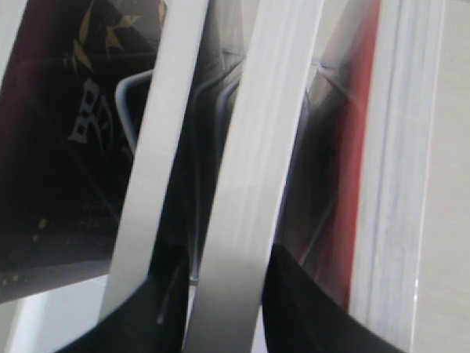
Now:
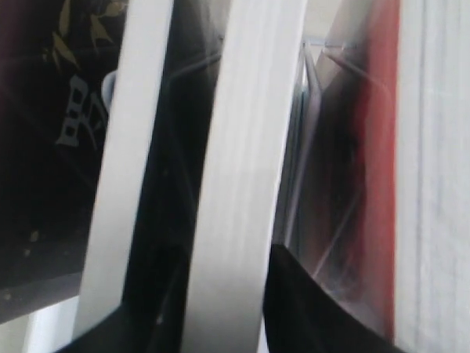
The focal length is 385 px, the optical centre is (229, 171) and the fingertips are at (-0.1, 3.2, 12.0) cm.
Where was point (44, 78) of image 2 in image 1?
[63, 80]
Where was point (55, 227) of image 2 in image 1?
[60, 217]
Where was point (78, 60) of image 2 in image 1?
[93, 65]
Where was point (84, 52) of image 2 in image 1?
[99, 59]
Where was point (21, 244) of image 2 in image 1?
[30, 230]
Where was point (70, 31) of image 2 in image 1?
[87, 40]
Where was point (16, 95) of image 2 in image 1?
[38, 93]
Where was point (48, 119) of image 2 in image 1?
[64, 117]
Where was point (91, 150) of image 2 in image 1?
[97, 148]
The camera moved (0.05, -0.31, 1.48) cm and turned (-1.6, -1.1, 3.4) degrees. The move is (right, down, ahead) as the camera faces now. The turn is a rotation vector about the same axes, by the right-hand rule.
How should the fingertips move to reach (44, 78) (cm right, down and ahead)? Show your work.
Same point in image 1: (63, 80)
Lens distortion: small
Corrected for the turn = (63, 80) rotated by (1.6, 1.1, -3.4) degrees = (65, 79)
Disparity in x = 65 - 44 = 21 px
Pixels from centre = 65 - 229 = -164 px
Depth = (focal length * move right - pixels from centre * move ahead) / disparity = (385 * 0.05 - (-164) * 1.48) / 21 = (19.25 - (-242.72)) / 21 = 261.97 / 21 = 12.5 cm
Right of the camera = (x - centre x) * depth / focal length = (44 - 229) * 12.5 / 385 = -6.0 cm
Down from the camera = (y - centre y) * depth / focal length = (78 - 171) * 12.5 / 385 = -3.0 cm
From the fingertips = (right, down, depth) - fingertips = (-6.0, -3.0, 12.5) - (-0.1, 3.2, 12.0) = (-5.9, -6.2, 0.5) cm
Would the fingertips close on that exact spot? no
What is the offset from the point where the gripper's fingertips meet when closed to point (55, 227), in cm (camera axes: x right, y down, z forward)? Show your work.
Same point in image 1: (60, 217)
Lens distortion: small
Corrected for the turn = (60, 217) rotated by (1.6, 1.1, -3.4) degrees = (72, 215)
Disparity in x = 72 - 55 = 17 px
Pixels from centre = 72 - 229 = -157 px
Depth = (focal length * move right - pixels from centre * move ahead) / disparity = (385 * 0.05 - (-157) * 1.48) / 17 = (19.25 - (-232.36)) / 17 = 251.61 / 17 = 14.8 cm
Right of the camera = (x - centre x) * depth / focal length = (55 - 229) * 14.8 / 385 = -6.7 cm
Down from the camera = (y - centre y) * depth / focal length = (227 - 171) * 14.8 / 385 = 2.2 cm
From the fingertips = (right, down, depth) - fingertips = (-6.7, 2.2, 14.8) - (-0.1, 3.2, 12.0) = (-6.6, -1.0, 2.8) cm
Would the fingertips close on that exact spot? no
